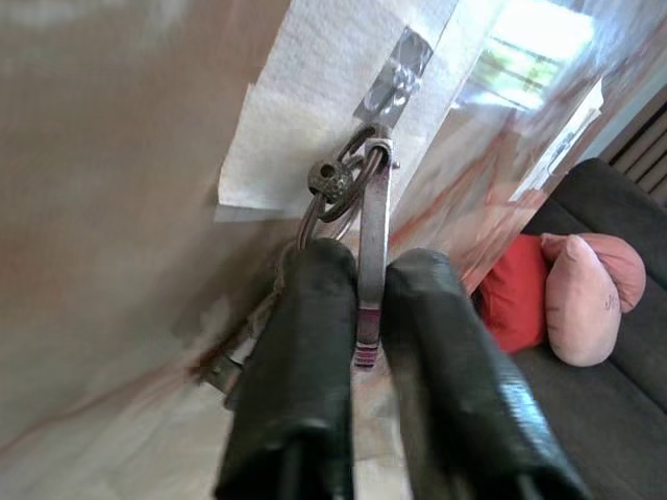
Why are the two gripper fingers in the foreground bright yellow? They are not yellow; they are black.
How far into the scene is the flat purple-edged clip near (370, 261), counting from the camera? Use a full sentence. The distance from the camera to the flat purple-edged clip near (370, 261) is 8.9 centimeters.
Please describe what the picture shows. Two dark gripper fingers are positioned around a narrow metallic piece attached to a looped cord, above a glossy, pale brownish surface with white patches, with a dark sofa in the background.
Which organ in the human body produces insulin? The pancreas.
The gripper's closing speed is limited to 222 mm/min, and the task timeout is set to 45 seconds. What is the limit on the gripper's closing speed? The gripper's closing speed is limited to 222 mm/min.
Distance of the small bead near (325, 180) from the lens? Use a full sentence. The small bead near (325, 180) appears at a camera distance of 10.4 centimeters.
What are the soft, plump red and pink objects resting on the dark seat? Cushions.
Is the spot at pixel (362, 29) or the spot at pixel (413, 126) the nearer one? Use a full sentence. Weighing the spot at pixel (362, 29) against the spot at pixel (413, 126) for camera distance, the nearer is the spot at pixel (362, 29).
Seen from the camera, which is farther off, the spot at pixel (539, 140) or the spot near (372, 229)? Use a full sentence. Comparing how far the spot at pixel (539, 140) and the spot near (372, 229) are from the camera, the farther is the spot at pixel (539, 140).
